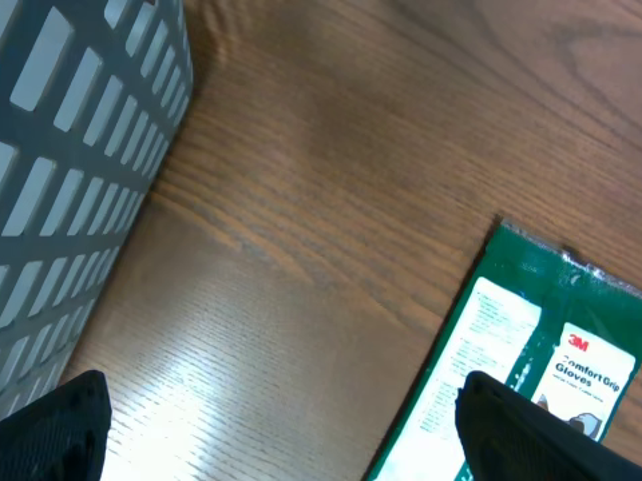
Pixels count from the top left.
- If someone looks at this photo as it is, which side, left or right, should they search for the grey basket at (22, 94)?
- left
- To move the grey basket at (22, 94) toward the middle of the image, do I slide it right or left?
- right
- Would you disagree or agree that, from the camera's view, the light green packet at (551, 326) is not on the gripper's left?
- agree
